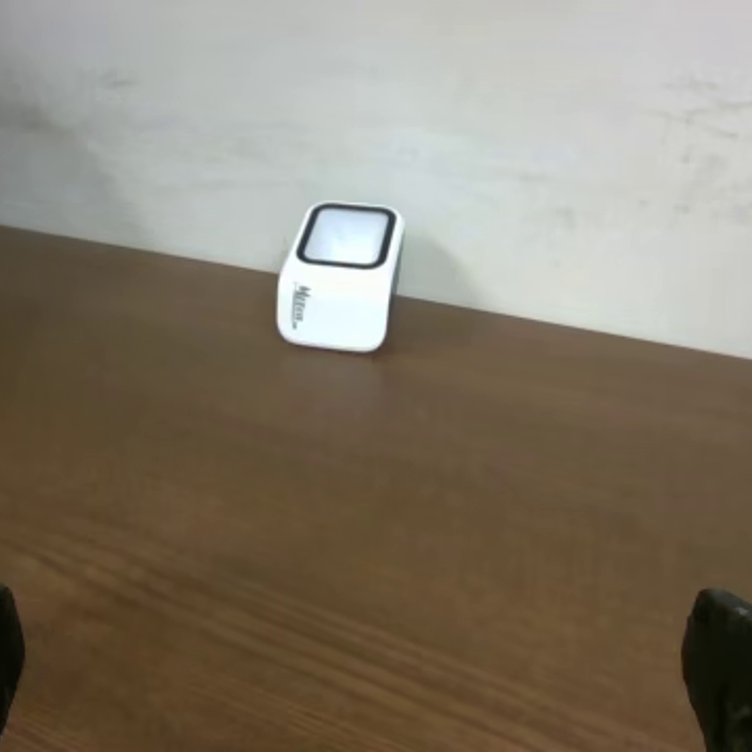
For my lab report, what is the width of the small white box-shaped scanner? Give it in mm. Roughly is fine. Number only.

88

At what distance from the camera does the small white box-shaped scanner appear? Give it in mm. Roughly is fine. Number only.

535

